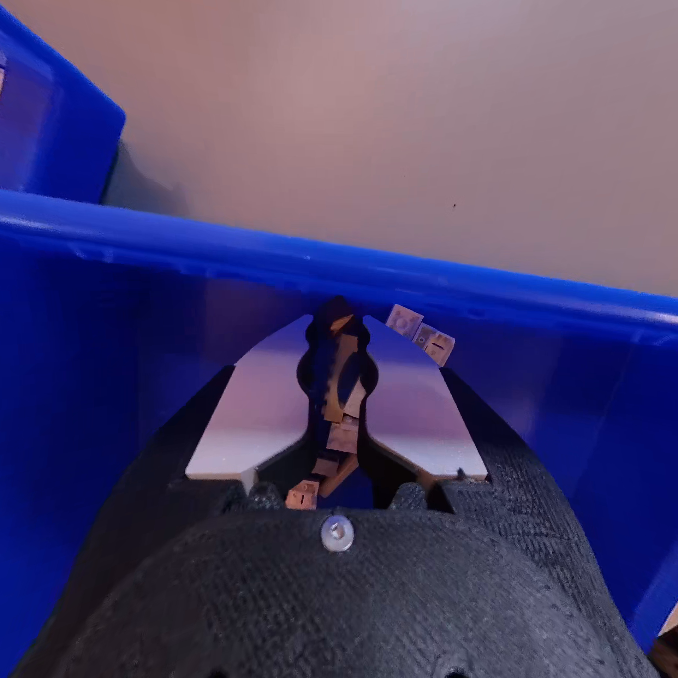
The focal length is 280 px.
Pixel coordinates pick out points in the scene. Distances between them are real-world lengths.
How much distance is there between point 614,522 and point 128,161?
1.005 ft

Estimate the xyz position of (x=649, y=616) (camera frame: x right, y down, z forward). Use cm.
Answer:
(15.2, 13.5, 13.9)

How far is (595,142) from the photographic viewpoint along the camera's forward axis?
0.132 metres

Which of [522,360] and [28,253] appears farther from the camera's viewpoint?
[522,360]

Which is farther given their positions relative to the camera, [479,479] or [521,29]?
[521,29]

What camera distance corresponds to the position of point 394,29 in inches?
4.71

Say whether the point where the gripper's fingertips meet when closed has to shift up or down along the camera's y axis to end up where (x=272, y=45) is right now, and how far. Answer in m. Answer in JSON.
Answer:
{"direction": "up", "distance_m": 0.115}

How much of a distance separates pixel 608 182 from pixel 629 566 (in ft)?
0.633

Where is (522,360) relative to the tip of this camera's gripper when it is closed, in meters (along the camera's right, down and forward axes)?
(0.101, 0.021, 0.012)

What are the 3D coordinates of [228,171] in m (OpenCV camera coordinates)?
(-0.051, -0.078, 0.132)

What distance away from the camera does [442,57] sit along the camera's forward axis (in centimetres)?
12.3

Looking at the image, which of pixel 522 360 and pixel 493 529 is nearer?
pixel 493 529

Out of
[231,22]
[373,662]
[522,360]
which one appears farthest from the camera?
[522,360]

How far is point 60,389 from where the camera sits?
0.364 feet

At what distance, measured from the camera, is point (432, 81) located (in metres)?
0.124

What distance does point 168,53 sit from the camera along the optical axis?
120 mm

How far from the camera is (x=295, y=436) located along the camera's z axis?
71mm

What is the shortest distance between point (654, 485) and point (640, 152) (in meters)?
0.160

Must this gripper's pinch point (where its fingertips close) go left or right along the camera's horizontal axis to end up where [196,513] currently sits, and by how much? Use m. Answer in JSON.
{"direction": "left", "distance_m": 0.028}

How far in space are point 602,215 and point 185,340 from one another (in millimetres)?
220

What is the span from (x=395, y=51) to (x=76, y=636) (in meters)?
0.194

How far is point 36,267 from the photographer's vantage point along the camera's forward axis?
0.095 metres

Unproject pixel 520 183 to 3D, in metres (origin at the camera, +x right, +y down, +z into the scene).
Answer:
(0.087, -0.074, 0.136)

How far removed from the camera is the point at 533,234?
0.464ft

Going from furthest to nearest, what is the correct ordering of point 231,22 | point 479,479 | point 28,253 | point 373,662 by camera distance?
point 231,22, point 28,253, point 479,479, point 373,662

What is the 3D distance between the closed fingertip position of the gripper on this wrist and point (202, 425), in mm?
85

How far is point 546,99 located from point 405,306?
11.0 centimetres
